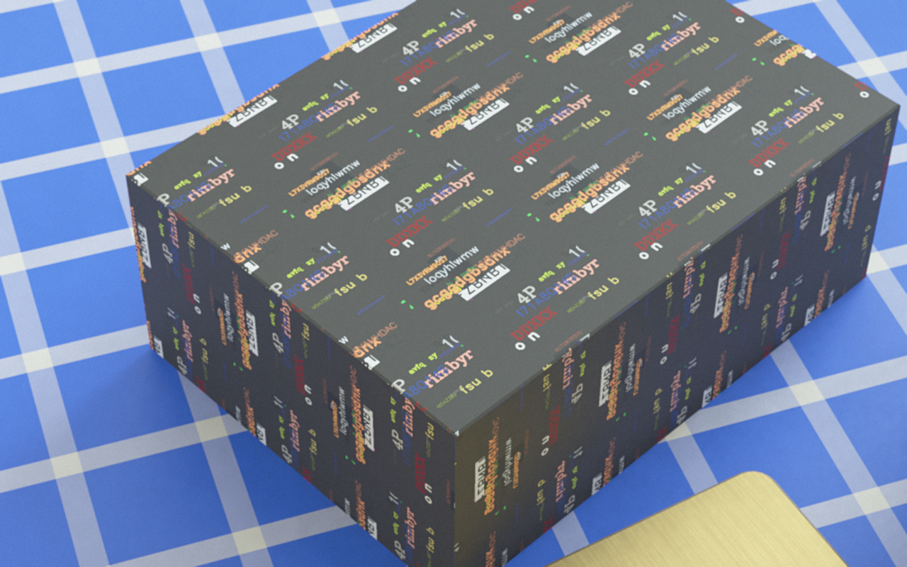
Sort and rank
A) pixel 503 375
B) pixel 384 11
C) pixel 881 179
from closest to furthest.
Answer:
1. pixel 503 375
2. pixel 881 179
3. pixel 384 11

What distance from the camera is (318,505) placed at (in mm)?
777

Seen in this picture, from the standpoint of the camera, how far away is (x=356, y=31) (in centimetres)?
96.3

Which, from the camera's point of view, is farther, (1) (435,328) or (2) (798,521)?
(2) (798,521)

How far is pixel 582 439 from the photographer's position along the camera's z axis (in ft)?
2.46

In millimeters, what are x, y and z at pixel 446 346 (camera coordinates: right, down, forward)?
(-2, 21, 707)

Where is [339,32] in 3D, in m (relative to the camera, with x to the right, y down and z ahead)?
(-0.051, -0.111, 0.962)

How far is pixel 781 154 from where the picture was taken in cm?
77.2

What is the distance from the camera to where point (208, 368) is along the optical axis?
79.8 centimetres

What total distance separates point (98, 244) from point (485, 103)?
180 mm

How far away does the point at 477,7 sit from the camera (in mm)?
829

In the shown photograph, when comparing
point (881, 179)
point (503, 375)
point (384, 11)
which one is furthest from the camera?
point (384, 11)

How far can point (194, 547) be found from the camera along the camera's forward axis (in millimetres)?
764

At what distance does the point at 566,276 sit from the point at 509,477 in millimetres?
70

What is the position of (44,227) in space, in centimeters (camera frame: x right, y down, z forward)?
(-16.6, -2.3, 87.6)

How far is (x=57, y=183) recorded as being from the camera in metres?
0.89

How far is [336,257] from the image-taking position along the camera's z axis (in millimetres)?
735

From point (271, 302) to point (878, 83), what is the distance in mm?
336

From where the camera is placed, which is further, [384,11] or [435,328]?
[384,11]

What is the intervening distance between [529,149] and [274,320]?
113 millimetres

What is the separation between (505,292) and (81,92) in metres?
0.29

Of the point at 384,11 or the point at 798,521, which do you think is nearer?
the point at 798,521

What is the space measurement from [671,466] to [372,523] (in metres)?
0.11
